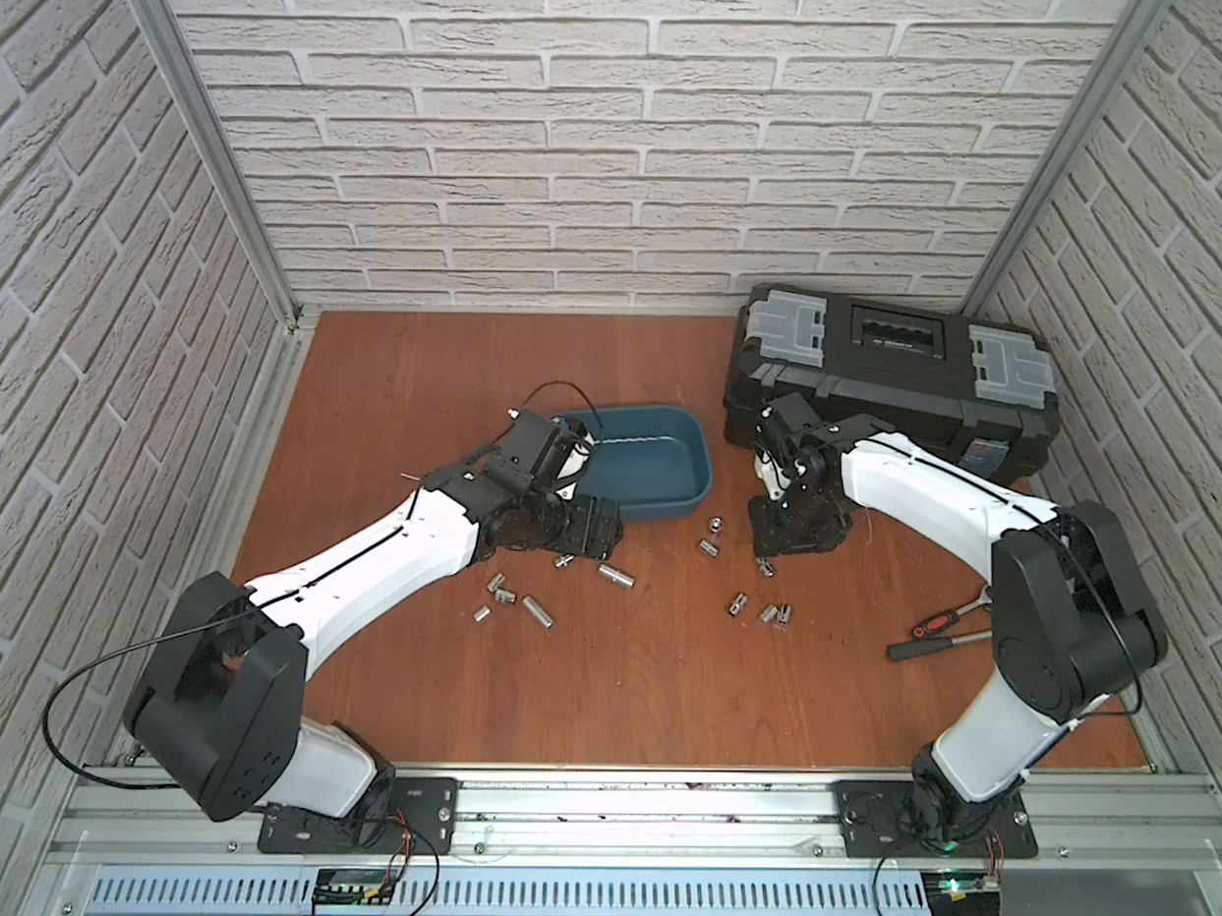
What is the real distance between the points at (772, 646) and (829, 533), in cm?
16.9
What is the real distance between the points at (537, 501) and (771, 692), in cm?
38.9
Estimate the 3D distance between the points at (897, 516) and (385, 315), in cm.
90.9
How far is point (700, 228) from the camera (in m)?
1.141
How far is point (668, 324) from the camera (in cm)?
122.3
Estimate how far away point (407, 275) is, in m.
1.217
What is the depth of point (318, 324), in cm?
121.7
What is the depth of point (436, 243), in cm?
116.0
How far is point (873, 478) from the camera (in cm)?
62.8
